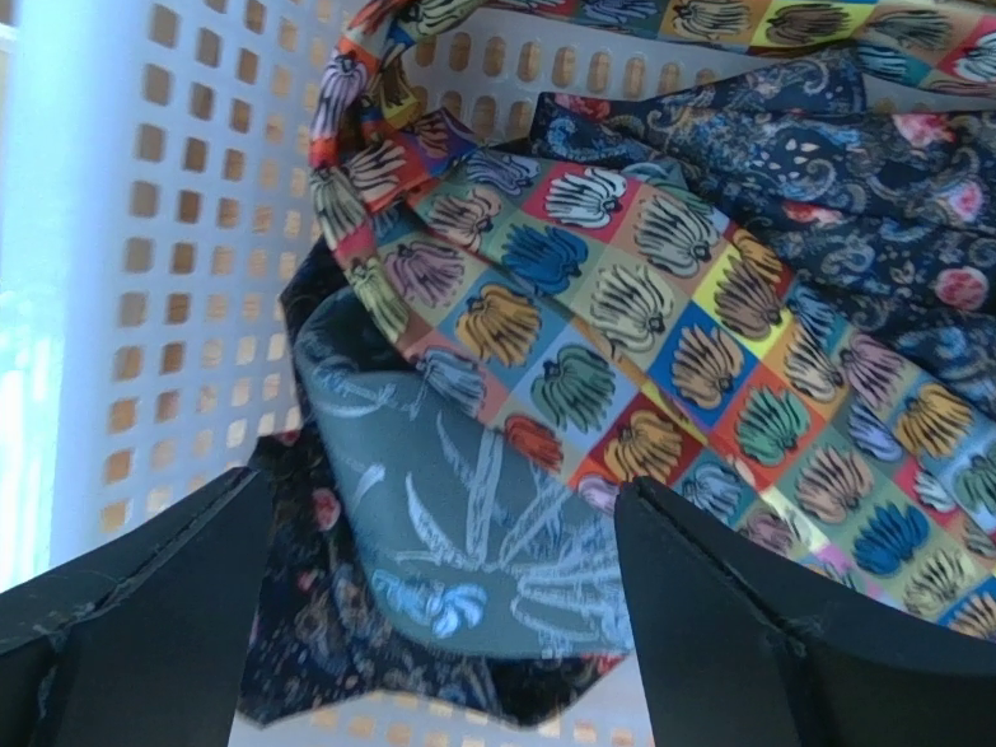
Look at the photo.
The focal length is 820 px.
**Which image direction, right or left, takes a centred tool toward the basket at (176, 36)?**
Left

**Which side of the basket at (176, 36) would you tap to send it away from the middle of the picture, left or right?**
Right

